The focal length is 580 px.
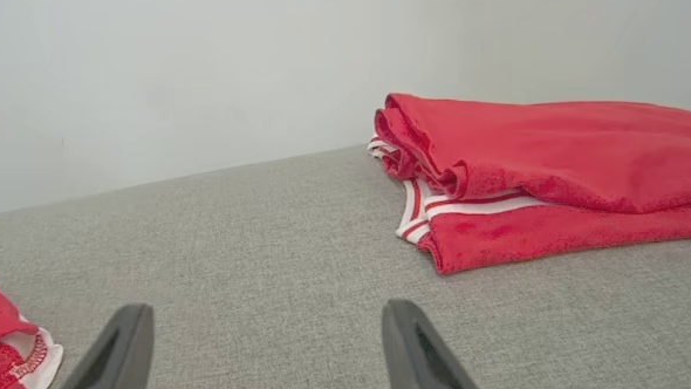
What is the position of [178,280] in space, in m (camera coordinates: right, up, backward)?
(-0.086, -0.043, -0.285)

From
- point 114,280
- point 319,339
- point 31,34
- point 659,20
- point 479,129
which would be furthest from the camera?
point 659,20

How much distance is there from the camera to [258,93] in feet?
2.013

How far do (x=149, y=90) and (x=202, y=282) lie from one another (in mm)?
363

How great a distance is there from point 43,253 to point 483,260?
24.9 centimetres

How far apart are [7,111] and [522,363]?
55.2cm

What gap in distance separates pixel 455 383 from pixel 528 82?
24.73 inches

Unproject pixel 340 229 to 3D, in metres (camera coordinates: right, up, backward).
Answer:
(-0.004, -0.019, -0.323)

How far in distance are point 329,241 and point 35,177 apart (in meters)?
0.427

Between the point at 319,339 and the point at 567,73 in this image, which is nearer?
the point at 319,339

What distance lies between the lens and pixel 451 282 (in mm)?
270

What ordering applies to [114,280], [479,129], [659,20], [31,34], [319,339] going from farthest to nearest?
1. [659,20]
2. [31,34]
3. [479,129]
4. [114,280]
5. [319,339]

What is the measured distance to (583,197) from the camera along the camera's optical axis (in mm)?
297

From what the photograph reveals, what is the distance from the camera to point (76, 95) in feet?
1.885

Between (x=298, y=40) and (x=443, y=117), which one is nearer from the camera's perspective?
(x=443, y=117)

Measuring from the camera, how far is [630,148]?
0.332m

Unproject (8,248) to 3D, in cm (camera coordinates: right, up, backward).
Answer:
(-21.0, -3.2, -33.9)

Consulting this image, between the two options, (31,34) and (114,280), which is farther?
(31,34)

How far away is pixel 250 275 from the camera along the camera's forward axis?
0.285m

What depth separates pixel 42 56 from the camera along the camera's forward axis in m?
0.557

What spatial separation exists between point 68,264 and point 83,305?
2.06 inches

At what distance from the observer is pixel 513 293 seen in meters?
0.261

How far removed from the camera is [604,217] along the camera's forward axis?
11.66 inches
